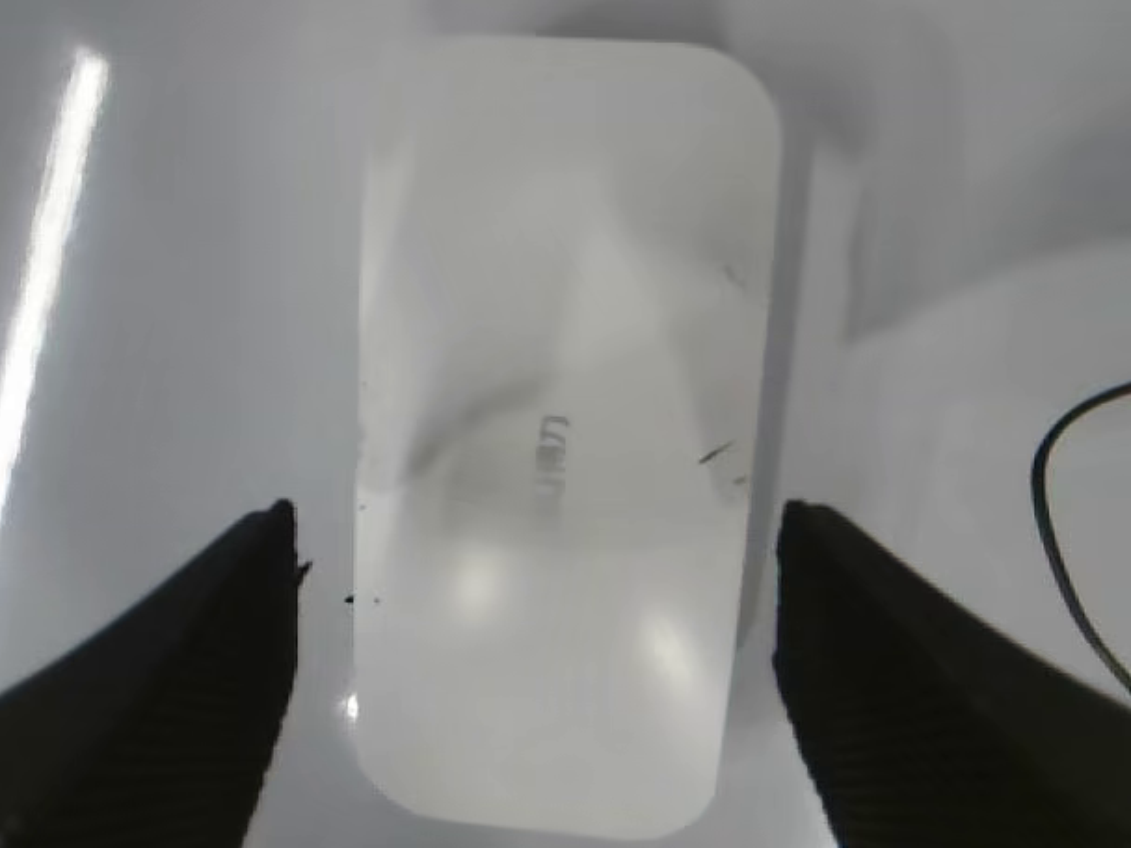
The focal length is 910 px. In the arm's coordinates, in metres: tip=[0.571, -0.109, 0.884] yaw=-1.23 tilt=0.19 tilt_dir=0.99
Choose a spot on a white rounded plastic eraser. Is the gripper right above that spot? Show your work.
White rounded plastic eraser: at (570, 218)
Where the gripper would land: (543, 508)
Error right in the image ≈ 0.004 m
Error up in the image ≈ 0.043 m
Image right, in the arm's axes = (cos(yaw), sin(yaw)) = (cos(-1.23), sin(-1.23)) = (0.334, -0.942)
Image up, in the arm's axes = (-sin(yaw), cos(yaw)) = (0.942, 0.334)
Move = error right · image right + error up · image up = 0.004 · (0.334, -0.942) + 0.043 · (0.942, 0.334) = (0.042, 0.011) m
Target = tip + move = (0.571, -0.109) + (0.042, 0.011) = (0.613, -0.098) m
Length of the move = √(0.042² + 0.011²) = 0.043 m
Lined up (within 0.02 m)? 0.043 ≥ 0.02, so no
